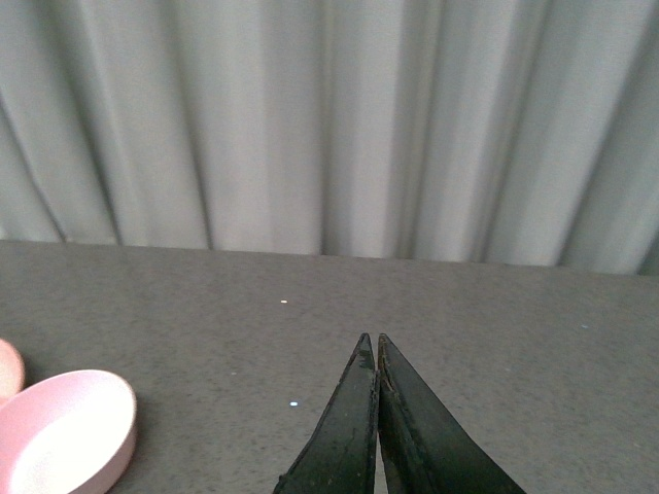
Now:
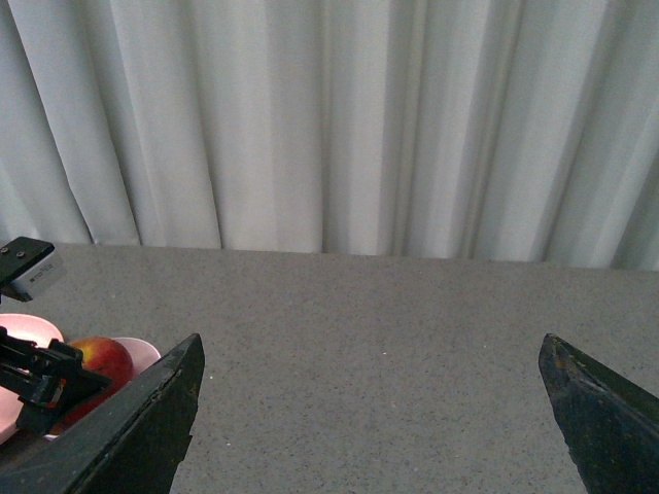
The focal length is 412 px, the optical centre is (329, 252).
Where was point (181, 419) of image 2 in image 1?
on the gripper
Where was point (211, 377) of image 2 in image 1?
[195, 408]
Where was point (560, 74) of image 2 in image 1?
[599, 56]
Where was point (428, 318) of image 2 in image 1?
[443, 335]
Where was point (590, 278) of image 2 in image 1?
[618, 286]
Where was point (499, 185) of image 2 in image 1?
[520, 182]
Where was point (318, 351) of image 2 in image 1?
[319, 376]
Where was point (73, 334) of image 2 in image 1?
[36, 355]
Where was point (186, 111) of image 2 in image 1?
[167, 94]
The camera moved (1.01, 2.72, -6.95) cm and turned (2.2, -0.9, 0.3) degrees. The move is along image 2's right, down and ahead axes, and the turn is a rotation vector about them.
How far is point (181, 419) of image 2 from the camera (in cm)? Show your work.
Match in image 1: it moves with the camera, so can't triangulate
Depth ≈ 8.7 cm
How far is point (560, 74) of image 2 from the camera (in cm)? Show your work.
Match in image 1: (599, 56)
Lens distortion: small
With the camera's turn undone = (599, 56) rotated by (-2.2, 0.9, -0.3) degrees = (603, 72)
Parallax in x = 603 - 560 = 43 px
Pixels from centre = 603 - 329 = 274 px
Depth = (focal length × move right - pixels from centre × move ahead) / parallax = (412 × 1.01 - 274 × (-6.95)) / 43 = (416.12 - (-1904.3)) / 43 = 2320.42 / 43 = 54.0 cm
